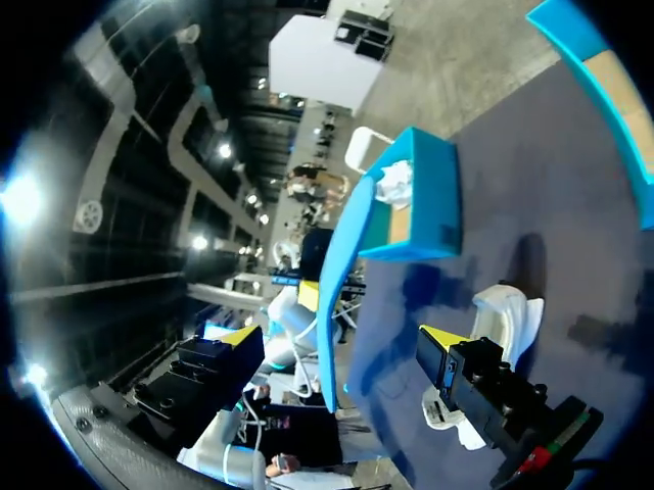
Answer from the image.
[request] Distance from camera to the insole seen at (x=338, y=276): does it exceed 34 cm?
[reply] No
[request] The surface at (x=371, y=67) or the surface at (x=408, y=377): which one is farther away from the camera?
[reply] My answer is the surface at (x=371, y=67).
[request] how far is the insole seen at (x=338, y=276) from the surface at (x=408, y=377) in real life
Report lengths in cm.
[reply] I'd say 50 cm.
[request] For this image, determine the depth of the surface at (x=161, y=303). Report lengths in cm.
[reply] Approximately 436 cm.
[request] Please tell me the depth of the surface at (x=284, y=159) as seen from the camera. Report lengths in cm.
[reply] 708 cm from the camera.
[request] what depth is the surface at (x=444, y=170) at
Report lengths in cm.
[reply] Approximately 44 cm.
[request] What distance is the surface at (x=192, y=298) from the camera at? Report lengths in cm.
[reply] Around 571 cm.
